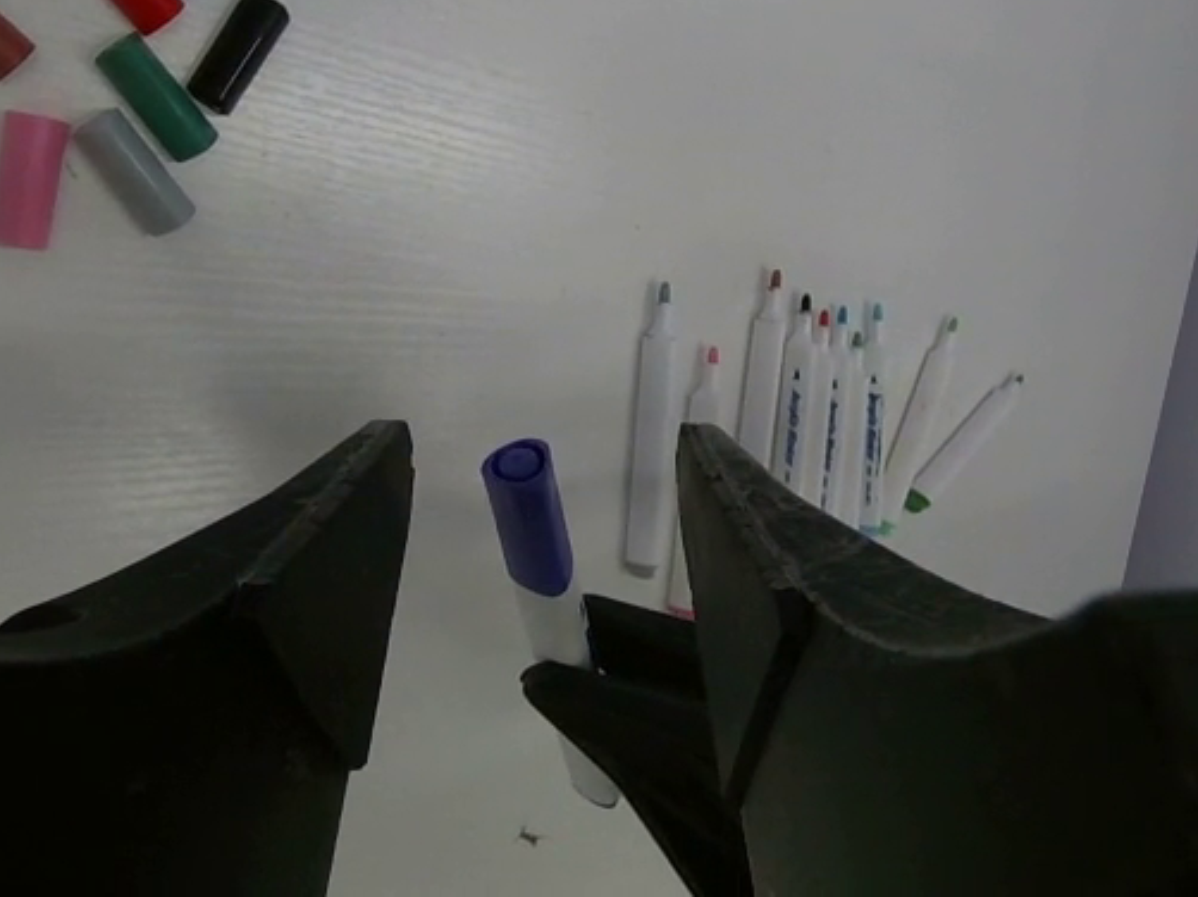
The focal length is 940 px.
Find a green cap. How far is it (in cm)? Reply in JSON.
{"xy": [130, 63], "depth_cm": 21.4}
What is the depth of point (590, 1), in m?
0.30
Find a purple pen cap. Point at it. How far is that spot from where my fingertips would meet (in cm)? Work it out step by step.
Where the fingertips would meet: pixel (542, 439), depth ~ 14.9 cm
Purple pen cap: pixel (516, 473), depth ~ 15.5 cm
Forward = object depth - fingertip depth = 15.5 - 14.9 = 0.6 cm
Right of the fingertips ~ -0.5 cm
Down from the fingertips ~ 0.6 cm
Distance = sqrt(forward**2 + right**2 + down**2) = sqrt(0.6**2 + (-0.5)**2 + 0.6**2) = 1.0 cm
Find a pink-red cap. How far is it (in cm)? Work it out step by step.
Position in the image: (34, 139)
Edges: (19, 246), (37, 116)
Apparent size = sqrt((37 - 19)**2 + (246 - 116)**2) = 131 px
Actual size ~ 2.9 cm
Depth = focal length * actual size / apparent size = 940 * 2.9 / 131 = 20.8 cm
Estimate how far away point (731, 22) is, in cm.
33.7
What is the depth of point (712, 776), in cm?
18.2
